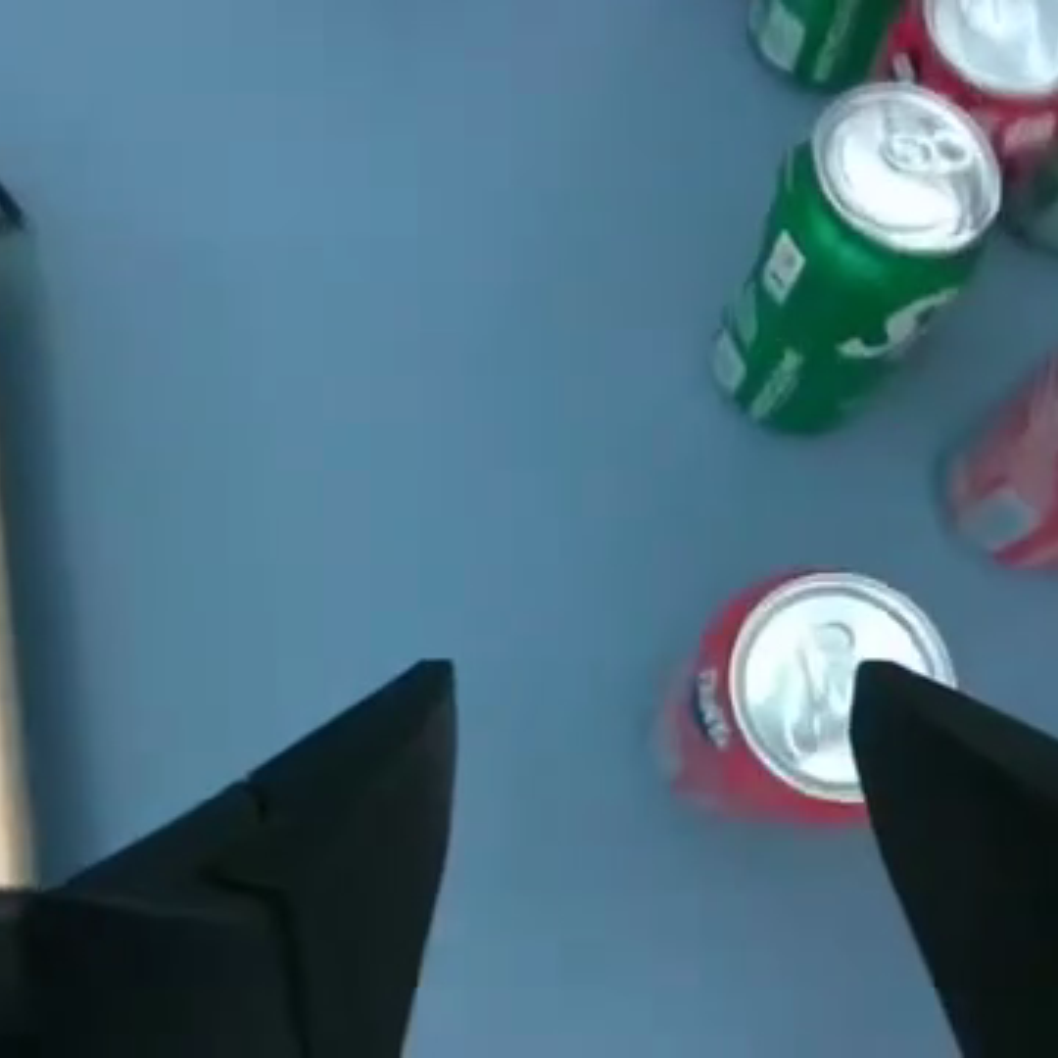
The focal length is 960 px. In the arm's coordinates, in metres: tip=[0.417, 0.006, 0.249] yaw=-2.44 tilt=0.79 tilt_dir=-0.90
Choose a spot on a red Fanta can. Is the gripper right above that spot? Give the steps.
Red Fanta can: at (1000, 54)
Where the gripper would land: (583, 887)
Offset right in the image ≈ 0.120 m
Offset up in the image ≈ 0.219 m
Image right, in the arm's axes = (cos(yaw), sin(yaw)) = (cos(-2.44), sin(-2.44)) = (-0.764, -0.645)
Image up, in the arm's axes = (-sin(yaw), cos(yaw)) = (0.645, -0.764)
Move = offset right · image right + offset up · image up = 0.120 · (-0.764, -0.645) + 0.219 · (0.645, -0.764) = (0.050, -0.245) m
Goal = tip + move = (0.417, 0.006) + (0.050, -0.245) = (0.467, -0.239) m
Length of the move = √(0.050² + (-0.245)²) = 0.250 m
Lined up (within 0.02 m)? 0.250 ≥ 0.02, so no
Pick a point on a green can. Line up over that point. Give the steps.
Green can: at (883, 218)
Where the gripper would land: (583, 887)
Offset right in the image ≈ 0.078 m
Offset up in the image ≈ 0.158 m
Image right, in the arm's axes = (cos(yaw), sin(yaw)) = (cos(-2.44), sin(-2.44)) = (-0.764, -0.645)
Image up, in the arm's axes = (-sin(yaw), cos(yaw)) = (0.645, -0.764)
Move = offset right · image right + offset up · image up = 0.078 · (-0.764, -0.645) + 0.158 · (0.645, -0.764) = (0.042, -0.171) m
Goal = tip + move = (0.417, 0.006) + (0.042, -0.171) = (0.459, -0.165) m
Length of the move = √(0.042² + (-0.171)²) = 0.176 m
Lined up to begin with (within 0.02 m)? 0.176 ≥ 0.02, so no
